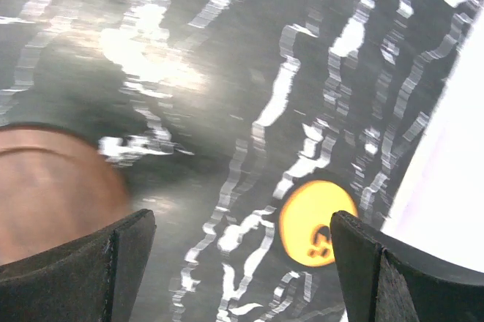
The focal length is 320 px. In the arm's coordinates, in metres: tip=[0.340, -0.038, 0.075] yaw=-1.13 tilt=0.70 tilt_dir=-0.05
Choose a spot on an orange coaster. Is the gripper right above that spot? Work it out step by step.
Orange coaster: pixel (37, 192)
Going straight down, the gripper lands at: (205, 181)
Offset right in the picture ≈ -0.092 m
Offset up in the picture ≈ 0.006 m (measured in the arm's xy plane; from this camera angle, the point appears below the landing spot)
Picture right, in the arm's axes = (cos(yaw), sin(yaw)) = (cos(-1.13), sin(-1.13)) = (0.427, -0.904)
Picture up, in the arm's axes = (-sin(yaw), cos(yaw)) = (0.904, 0.427)
Move = offset right × picture right + offset up × picture up = -0.092 × (0.427, -0.904) + 0.006 × (0.904, 0.427) = (-0.034, 0.086) m
Target = tip + move = (0.340, -0.038) + (-0.034, 0.086) = (0.306, 0.048) m
Distance to move = √((-0.034)² + 0.086²) = 0.092 m
Lined up (within 0.02 m)? 0.092 ≥ 0.02, so no
